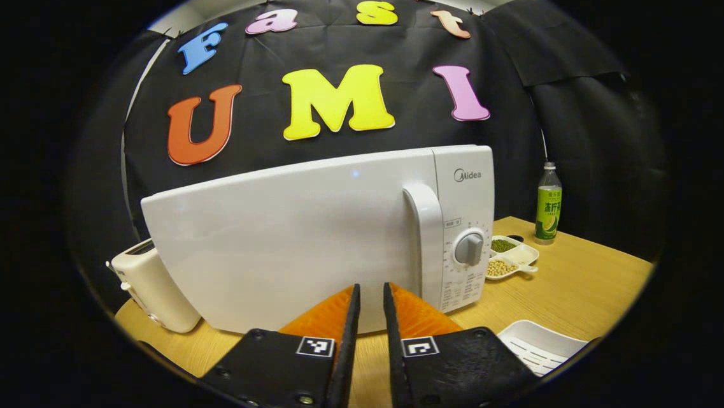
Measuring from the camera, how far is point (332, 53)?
1.696 feet

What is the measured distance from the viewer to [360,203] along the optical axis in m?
0.168

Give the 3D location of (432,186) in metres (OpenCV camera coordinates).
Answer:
(0.061, -0.017, 0.169)

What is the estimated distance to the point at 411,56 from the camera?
0.525 metres

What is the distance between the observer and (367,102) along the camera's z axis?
0.551 metres

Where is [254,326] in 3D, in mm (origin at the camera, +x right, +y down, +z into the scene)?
(-137, 174, 185)

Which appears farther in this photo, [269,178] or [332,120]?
[332,120]

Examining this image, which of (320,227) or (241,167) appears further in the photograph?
(241,167)

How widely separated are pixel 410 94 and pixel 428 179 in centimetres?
54.2

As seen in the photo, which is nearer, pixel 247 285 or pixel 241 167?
pixel 247 285

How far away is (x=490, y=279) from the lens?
27.4 cm

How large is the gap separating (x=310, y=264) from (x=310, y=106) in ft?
1.800

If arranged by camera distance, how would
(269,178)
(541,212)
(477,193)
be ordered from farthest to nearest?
(541,212) > (477,193) > (269,178)

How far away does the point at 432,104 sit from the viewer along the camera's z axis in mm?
559

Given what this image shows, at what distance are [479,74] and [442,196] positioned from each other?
2.575ft

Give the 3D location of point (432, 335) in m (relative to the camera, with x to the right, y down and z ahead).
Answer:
(0.032, 0.072, 0.074)

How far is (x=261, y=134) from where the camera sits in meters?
0.523

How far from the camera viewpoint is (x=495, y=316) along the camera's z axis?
0.192 m

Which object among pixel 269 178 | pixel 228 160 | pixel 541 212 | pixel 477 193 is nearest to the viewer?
pixel 269 178

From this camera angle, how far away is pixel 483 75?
21.53 inches

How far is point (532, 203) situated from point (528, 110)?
0.474m

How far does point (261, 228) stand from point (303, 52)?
71.9cm
